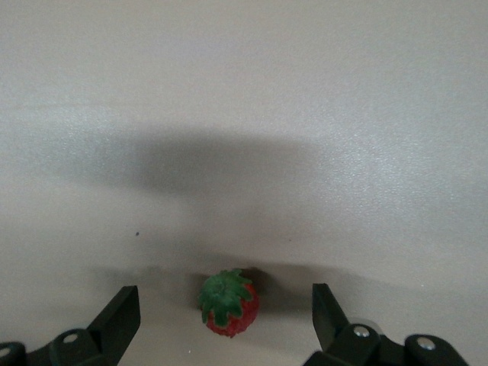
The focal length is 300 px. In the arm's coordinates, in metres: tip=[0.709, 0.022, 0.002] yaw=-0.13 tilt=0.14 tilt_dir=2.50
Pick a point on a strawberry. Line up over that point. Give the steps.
Strawberry: at (227, 299)
Where the gripper would land: (226, 291)
Offset right in the picture ≈ 0.004 m
Offset up in the picture ≈ 0.005 m, after correcting for the viewing angle (in raw pixels, the point is below the landing spot)
Picture right, in the arm's axes = (cos(yaw), sin(yaw)) = (cos(-0.13), sin(-0.13)) = (0.992, -0.130)
Picture up, in the arm's axes = (-sin(yaw), cos(yaw)) = (0.130, 0.992)
Move = offset right × picture right + offset up × picture up = 0.004 × (0.992, -0.130) + 0.005 × (0.130, 0.992) = (0.005, 0.004) m
Target = tip + move = (0.709, 0.022) + (0.005, 0.004) = (0.714, 0.026) m
Distance to move = √(0.005² + 0.004²) = 0.006 m
Lined up to begin with (within 0.02 m)? 0.006 < 0.02, so yes
